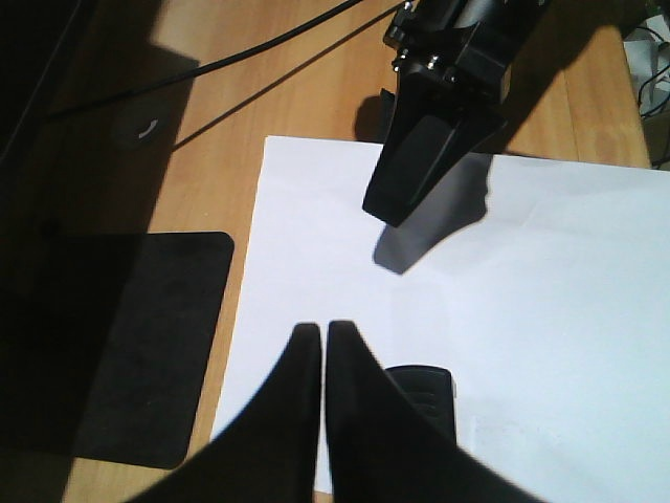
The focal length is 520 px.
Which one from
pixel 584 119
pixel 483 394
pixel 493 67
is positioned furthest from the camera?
pixel 584 119

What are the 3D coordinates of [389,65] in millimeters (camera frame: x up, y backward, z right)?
(142, -446, 61)

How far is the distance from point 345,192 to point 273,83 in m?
0.154

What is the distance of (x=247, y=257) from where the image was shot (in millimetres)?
387

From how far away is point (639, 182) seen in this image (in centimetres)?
33.1

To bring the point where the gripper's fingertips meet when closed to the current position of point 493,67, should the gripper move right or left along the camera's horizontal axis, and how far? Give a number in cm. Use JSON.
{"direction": "right", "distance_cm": 7.7}

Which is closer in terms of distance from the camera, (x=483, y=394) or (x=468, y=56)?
(x=468, y=56)

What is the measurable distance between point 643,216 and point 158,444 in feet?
1.123

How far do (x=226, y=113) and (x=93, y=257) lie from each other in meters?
0.173

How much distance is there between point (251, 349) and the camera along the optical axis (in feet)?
1.159

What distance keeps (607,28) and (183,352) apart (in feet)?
1.305

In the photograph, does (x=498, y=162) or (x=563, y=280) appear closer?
(x=563, y=280)

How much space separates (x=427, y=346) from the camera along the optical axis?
321mm

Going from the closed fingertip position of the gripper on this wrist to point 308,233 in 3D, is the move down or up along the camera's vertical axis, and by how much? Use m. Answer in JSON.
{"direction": "up", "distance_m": 0.028}

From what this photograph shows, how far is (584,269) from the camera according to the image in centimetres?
31.5

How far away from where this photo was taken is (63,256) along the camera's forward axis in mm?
466

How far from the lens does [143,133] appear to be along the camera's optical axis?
0.515 metres

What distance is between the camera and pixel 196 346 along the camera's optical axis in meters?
0.376

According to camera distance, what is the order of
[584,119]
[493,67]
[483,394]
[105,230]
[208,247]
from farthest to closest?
[105,230] → [208,247] → [584,119] → [483,394] → [493,67]

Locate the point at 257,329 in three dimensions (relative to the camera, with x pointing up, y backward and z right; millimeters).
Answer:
(-68, -359, -42)

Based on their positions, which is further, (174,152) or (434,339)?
(174,152)

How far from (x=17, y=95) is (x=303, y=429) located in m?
0.304

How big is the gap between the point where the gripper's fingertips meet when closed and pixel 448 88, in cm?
16.4

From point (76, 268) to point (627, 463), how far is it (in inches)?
16.48

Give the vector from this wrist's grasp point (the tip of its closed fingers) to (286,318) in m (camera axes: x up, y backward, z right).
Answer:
(-0.030, -0.237, -0.022)

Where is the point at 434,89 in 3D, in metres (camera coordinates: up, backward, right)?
(0.066, -0.241, 0.054)

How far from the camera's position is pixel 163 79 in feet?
1.788
